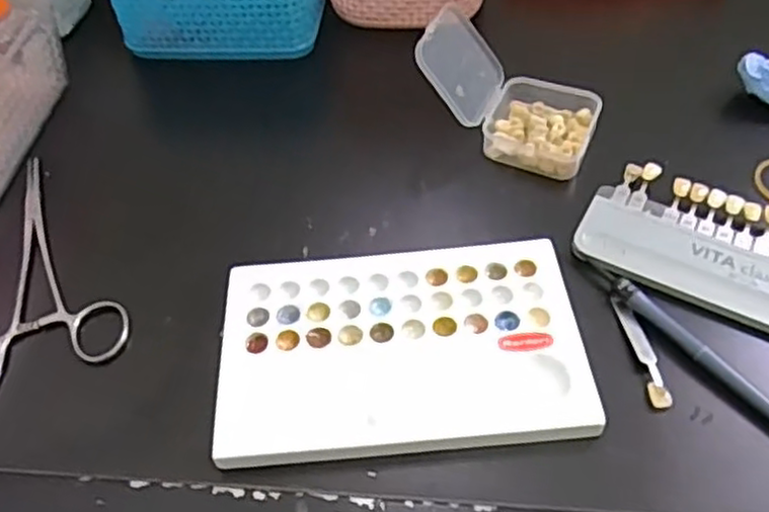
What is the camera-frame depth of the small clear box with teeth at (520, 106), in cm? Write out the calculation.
Opposite edges: (414, 46), (586, 152)
Actual size across the line of sight ≈ 10.8 cm
Size in pixels = √((586 − 414)² + (152 − 46)²) = 202 px
Focal length ≈ 720 px
Depth = focal length × actual size / size in pixels = 720 × 10.8 / 202 = 38.5 cm
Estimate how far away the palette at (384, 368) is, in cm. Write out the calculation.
Opposite edges: (216, 378), (585, 346)
Actual size across the line of sight ≈ 16.1 cm
Size in pixels = √((585 − 216)² + (378 − 346)²) = 370 px
Depth = focal length × actual size / size in pixels = 720 × 16.1 / 370 = 31.3 cm
